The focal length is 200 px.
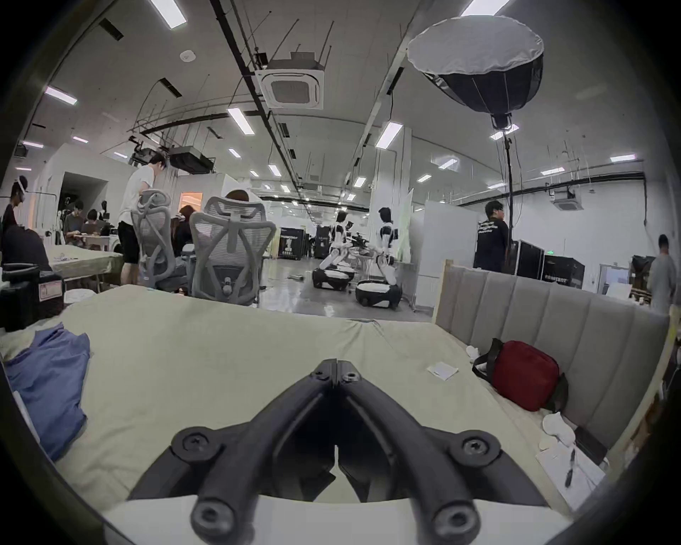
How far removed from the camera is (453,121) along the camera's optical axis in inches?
151.68

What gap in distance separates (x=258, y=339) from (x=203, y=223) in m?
0.716

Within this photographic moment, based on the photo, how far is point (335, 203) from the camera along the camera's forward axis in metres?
7.591

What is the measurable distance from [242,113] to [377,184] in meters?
4.138

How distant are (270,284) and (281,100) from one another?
10.855ft

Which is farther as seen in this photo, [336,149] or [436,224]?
[336,149]

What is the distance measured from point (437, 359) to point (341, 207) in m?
7.261

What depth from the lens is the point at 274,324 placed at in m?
0.816

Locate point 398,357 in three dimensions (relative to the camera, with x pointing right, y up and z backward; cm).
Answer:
(20.7, -30.1, -66.3)

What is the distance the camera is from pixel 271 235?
3.787 ft

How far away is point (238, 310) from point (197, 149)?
7304mm

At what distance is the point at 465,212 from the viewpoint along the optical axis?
9.014 feet

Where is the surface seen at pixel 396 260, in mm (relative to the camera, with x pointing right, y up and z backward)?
(898, 192, -3181)

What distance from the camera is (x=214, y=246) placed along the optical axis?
0.987 meters

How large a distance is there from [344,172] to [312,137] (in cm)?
201.9

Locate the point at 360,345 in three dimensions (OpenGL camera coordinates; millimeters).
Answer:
(74, -276, -739)

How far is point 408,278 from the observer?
134.26 inches

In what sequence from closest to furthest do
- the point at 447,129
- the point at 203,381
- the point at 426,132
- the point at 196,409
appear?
the point at 196,409, the point at 203,381, the point at 447,129, the point at 426,132

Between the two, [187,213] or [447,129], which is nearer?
[187,213]

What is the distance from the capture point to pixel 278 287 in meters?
3.437

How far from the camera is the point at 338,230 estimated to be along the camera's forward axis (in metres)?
3.698

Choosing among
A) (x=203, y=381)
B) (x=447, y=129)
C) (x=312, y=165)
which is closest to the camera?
(x=203, y=381)

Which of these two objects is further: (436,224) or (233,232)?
(436,224)
